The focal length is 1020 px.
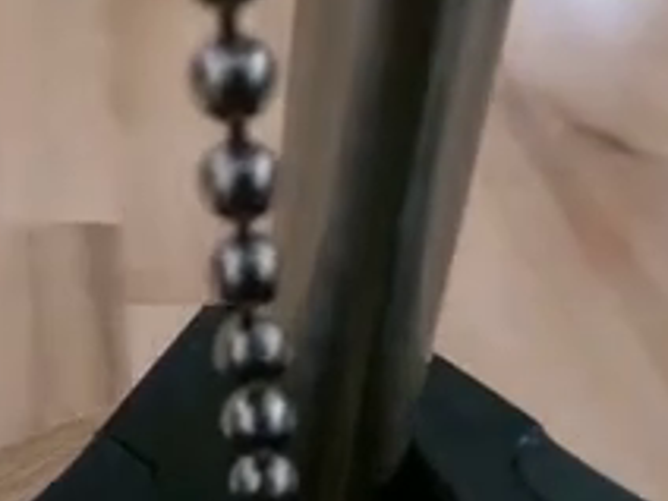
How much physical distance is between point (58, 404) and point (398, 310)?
0.503ft

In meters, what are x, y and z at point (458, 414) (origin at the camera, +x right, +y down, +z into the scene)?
(0.009, 0.012, 0.079)

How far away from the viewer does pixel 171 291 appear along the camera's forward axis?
0.769 ft

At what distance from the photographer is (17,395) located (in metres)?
0.21

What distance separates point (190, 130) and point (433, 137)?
228 mm

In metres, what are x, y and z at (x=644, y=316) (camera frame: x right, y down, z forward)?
(0.071, 0.015, 0.250)

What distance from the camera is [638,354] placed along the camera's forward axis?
0.788 feet

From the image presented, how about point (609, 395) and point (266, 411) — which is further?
point (609, 395)

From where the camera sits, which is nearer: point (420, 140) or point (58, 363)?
point (420, 140)

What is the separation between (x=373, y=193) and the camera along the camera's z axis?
0.203 feet

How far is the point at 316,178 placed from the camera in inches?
2.48

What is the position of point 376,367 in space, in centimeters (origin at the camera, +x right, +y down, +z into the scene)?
(0.3, 0.8, 6.9)

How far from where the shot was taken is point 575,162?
29.5cm

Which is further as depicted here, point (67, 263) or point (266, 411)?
point (67, 263)

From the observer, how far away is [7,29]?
1.012 ft

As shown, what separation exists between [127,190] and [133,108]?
3.7cm

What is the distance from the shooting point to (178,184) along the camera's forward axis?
265 mm

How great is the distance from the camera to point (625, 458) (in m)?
0.22

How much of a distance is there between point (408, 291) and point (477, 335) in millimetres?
173

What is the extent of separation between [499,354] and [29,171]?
4.95 inches

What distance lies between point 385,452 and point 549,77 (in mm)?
271
